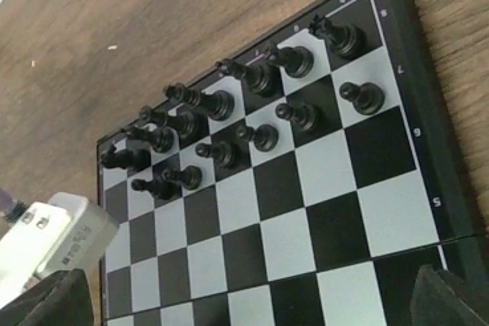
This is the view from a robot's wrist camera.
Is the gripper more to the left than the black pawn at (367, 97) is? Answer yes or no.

yes

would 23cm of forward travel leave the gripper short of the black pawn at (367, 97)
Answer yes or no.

no

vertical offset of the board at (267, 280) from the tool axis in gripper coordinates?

4.8in down

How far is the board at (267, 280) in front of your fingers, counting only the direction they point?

5.5in

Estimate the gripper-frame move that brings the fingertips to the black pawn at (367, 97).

2.2in right, 0.9in down and 6.0in forward

